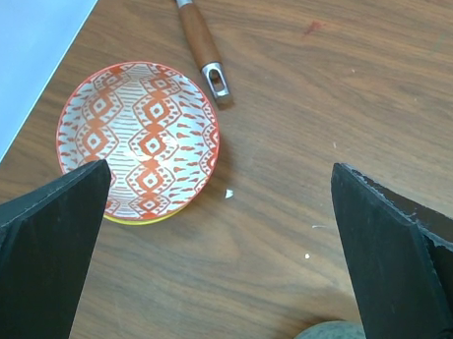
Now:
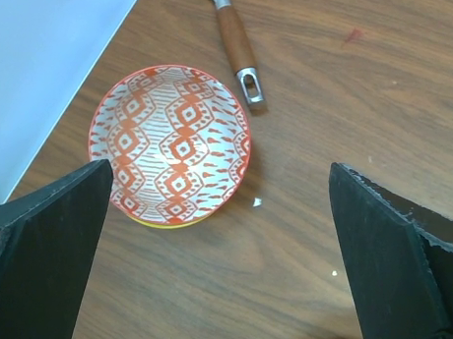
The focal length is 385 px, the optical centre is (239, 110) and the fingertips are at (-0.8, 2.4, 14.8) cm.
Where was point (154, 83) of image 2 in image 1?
[120, 80]
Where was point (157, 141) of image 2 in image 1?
[126, 140]
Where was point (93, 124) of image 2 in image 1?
[59, 124]
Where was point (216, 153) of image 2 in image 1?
[185, 148]
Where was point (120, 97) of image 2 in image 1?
[86, 96]
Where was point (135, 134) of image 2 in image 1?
[103, 133]
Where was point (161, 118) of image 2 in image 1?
[128, 116]
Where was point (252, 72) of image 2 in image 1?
[217, 67]
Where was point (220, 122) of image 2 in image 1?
[188, 116]
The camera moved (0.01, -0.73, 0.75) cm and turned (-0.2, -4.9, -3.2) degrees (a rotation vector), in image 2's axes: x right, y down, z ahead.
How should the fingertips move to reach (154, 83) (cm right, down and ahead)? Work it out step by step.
Match in image 1: (120, 80)
Lens distortion: small
Corrected for the turn = (120, 80) rotated by (0.2, 4.9, 3.2) degrees = (157, 74)
Disparity in y = 74 - 83 = -9 px, too small to triangulate
Depth ≈ 29.5 cm
Right of the camera = (x - centre x) * depth / focal length = (154 - 239) * 29.5 / 385 = -6.5 cm
Down from the camera = (y - centre y) * depth / focal length = (83 - 110) * 29.5 / 385 = -2.1 cm
From the fingertips = (right, down, depth) - fingertips = (-6.5, -2.1, 29.5) - (-0.8, 2.4, 14.8) = (-5.7, -4.5, 14.7) cm
Is that point where the fingertips would close? no
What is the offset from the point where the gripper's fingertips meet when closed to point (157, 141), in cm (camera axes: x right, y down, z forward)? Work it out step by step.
Match in image 1: (126, 140)
Lens distortion: small
Corrected for the turn = (126, 140) rotated by (0.2, 4.9, 3.2) degrees = (160, 133)
Disparity in y = 133 - 141 = -8 px, too small to triangulate
Depth ≈ 32.1 cm
Right of the camera = (x - centre x) * depth / focal length = (157 - 239) * 32.1 / 385 = -6.8 cm
Down from the camera = (y - centre y) * depth / focal length = (141 - 110) * 32.1 / 385 = 2.6 cm
From the fingertips = (right, down, depth) - fingertips = (-6.8, 2.6, 32.1) - (-0.8, 2.4, 14.8) = (-6.0, 0.2, 17.3) cm
Is that point where the fingertips would close? no
